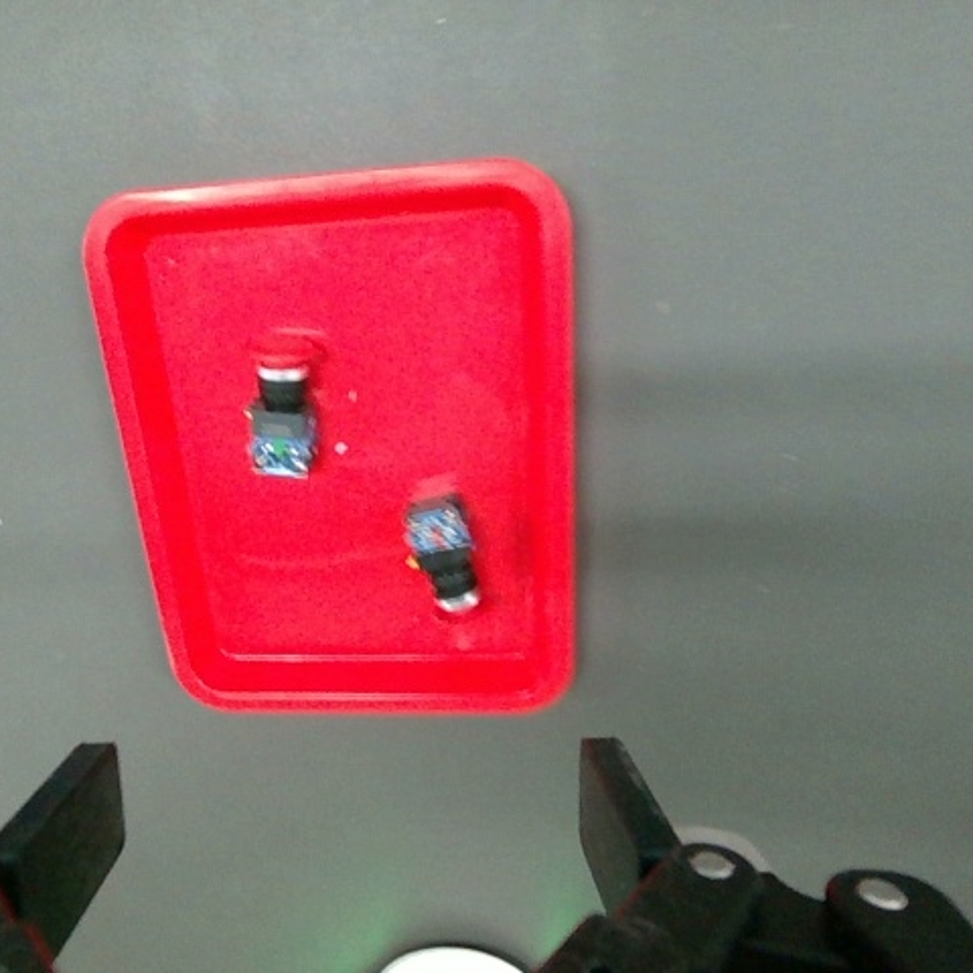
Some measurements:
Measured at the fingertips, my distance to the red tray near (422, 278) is 34 cm.
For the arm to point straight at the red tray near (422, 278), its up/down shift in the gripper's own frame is 16 cm up.
